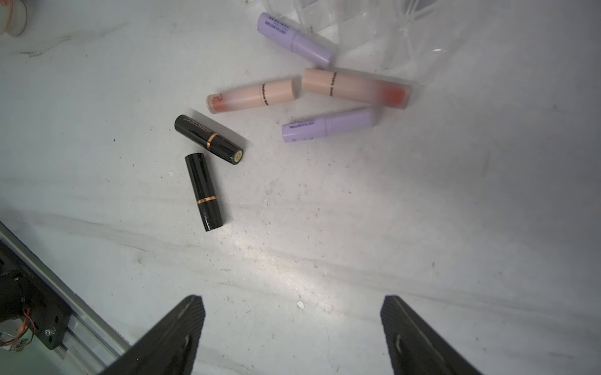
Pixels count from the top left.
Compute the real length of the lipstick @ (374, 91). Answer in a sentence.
It measures roughly 0.09 m.
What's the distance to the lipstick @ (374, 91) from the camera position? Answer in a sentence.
The depth is 0.18 m.
